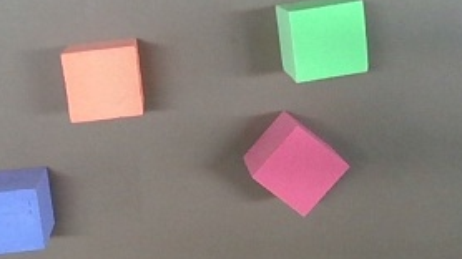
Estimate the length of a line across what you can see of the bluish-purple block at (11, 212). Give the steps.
Physical size ≈ 7.5 cm
Endpoints: (7, 172), (16, 251)
Apparent size = √((16 - 7)² + (251 - 172)²) = 80 px
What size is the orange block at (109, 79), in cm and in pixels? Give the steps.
Physical size ≈ 6.3 cm
Endpoints: (66, 85), (140, 76)
Apparent size = √((140 - 66)² + (85 - 76)²) = 75 px
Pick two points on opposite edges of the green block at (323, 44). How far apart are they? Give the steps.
Physical size ≈ 6.2 cm
Endpoints: (318, 0), (328, 76)
Apparent size = √((328 - 318)² + (76 - 0)²) = 77 px
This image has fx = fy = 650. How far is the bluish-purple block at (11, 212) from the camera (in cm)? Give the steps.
Distance from the camera = focal length · physical size / apparent size = 650 · 7.5 / 80 = 60.9 cm
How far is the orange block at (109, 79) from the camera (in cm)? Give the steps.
Distance from the camera = focal length · physical size / apparent size = 650 · 6.3 / 75 = 54.6 cm
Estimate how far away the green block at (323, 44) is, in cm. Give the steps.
Distance from the camera = focal length · physical size / apparent size = 650 · 6.2 / 77 = 52.3 cm
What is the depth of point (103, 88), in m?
0.541
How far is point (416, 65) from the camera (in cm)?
59.1
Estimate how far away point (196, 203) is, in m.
0.627
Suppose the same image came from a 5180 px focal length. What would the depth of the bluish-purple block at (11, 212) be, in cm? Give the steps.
Distance from the camera = focal length · physical size / apparent size = 5180 · 7.5 / 80 = 485.6 cm
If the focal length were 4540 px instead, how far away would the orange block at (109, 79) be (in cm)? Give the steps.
Distance from the camera = focal length · physical size / apparent size = 4540 · 6.3 / 75 = 381.4 cm
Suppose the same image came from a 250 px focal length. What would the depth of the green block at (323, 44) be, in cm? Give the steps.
Distance from the camera = focal length · physical size / apparent size = 250 · 6.2 / 77 = 20.1 cm
